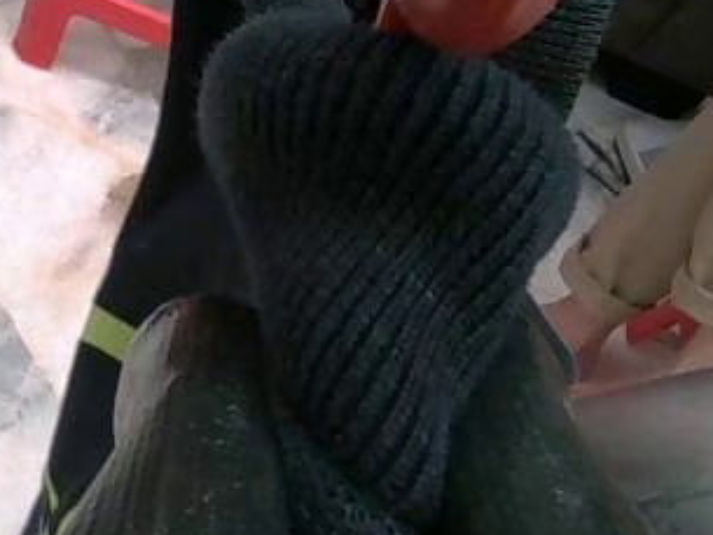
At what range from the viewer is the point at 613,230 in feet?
3.342

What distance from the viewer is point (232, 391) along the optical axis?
64 millimetres

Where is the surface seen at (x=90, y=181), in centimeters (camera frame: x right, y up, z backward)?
(-30.4, 9.6, -105.1)

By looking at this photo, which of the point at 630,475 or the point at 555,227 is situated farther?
the point at 630,475

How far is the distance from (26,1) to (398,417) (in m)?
1.141

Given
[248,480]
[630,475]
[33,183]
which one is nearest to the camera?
[248,480]

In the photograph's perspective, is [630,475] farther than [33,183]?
No

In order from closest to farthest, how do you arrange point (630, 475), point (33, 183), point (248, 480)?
point (248, 480) < point (630, 475) < point (33, 183)

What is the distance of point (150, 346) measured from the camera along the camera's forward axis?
0.073 m

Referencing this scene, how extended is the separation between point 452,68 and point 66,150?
1.062m

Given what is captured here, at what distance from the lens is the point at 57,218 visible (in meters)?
1.001

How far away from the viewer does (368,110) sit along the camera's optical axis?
63 mm

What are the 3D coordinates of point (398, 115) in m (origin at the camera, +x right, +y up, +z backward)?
(0.003, 0.010, -0.062)

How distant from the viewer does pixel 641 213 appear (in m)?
0.991

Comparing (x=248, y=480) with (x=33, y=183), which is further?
(x=33, y=183)

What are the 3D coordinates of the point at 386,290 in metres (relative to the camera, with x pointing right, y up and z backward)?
(0.002, -0.002, -0.064)

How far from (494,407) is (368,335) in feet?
0.035

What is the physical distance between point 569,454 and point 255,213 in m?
0.027

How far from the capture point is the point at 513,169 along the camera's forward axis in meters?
0.064

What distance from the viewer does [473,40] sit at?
63 mm

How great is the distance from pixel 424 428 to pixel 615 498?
1.3cm

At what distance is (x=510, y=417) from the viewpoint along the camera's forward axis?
65 mm
